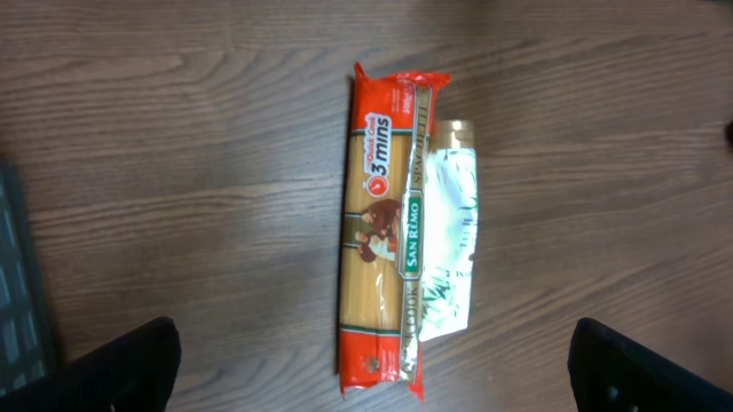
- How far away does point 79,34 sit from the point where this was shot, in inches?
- About 12.2 inches.
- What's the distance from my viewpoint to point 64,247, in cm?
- Maybe 30.8 centimeters.
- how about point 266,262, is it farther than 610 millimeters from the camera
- nope
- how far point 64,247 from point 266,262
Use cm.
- Straight line: 16.5 centimeters.
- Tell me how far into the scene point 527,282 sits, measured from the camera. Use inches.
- I'd estimate 16.4 inches.
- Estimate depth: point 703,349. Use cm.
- I'd estimate 47.8 centimeters.
